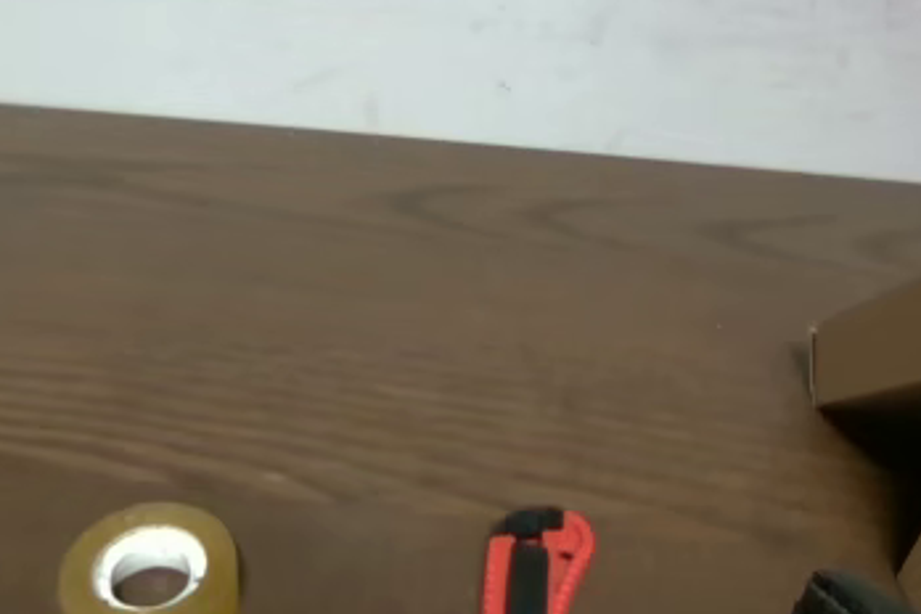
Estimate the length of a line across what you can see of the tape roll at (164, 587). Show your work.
True span ~ 5.6 cm
Opposite edges: (59, 587), (236, 587)
Apparent span = 236 - 59 = 177 px
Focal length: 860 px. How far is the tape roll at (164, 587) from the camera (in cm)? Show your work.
Distance from the camera = focal length * true span / apparent span = 860 * 5.6 / 177 = 27.2 cm
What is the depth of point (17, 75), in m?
0.625
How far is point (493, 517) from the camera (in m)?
0.325
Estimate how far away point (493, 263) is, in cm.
47.9
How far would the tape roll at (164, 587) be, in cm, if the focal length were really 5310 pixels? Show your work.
Distance from the camera = focal length * true span / apparent span = 5310 * 5.6 / 177 = 168.0 cm
